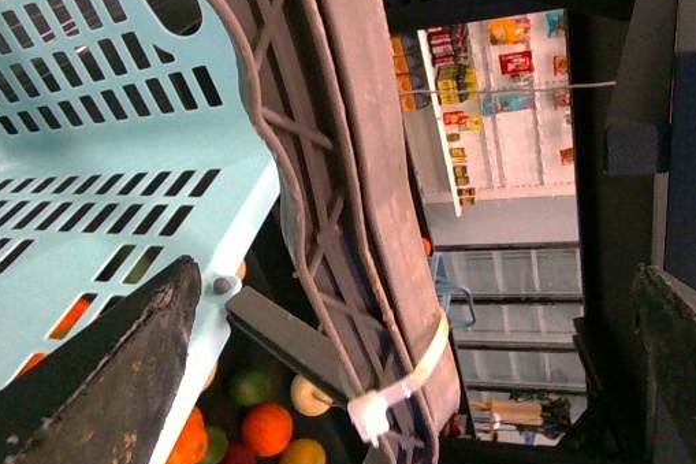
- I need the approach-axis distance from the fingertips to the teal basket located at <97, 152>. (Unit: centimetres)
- About 21 centimetres
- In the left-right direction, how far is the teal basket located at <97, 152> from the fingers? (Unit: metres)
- Left: 0.17 metres
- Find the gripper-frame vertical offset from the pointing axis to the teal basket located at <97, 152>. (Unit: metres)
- Down: 0.09 metres
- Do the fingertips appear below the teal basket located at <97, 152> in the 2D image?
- Yes
